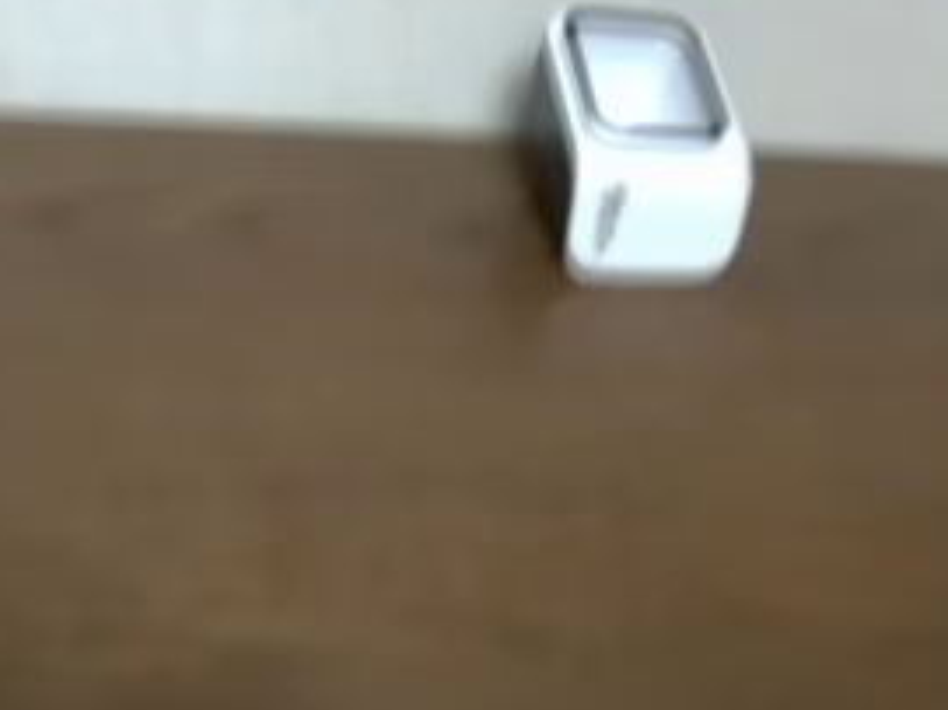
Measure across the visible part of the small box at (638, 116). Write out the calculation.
Actual size ≈ 13.3 cm
Opposite edges: (638, 12), (638, 281)
Size in the image = 281 - 12 = 269 px
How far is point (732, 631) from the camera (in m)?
0.386
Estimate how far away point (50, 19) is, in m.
0.541
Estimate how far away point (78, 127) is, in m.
0.564
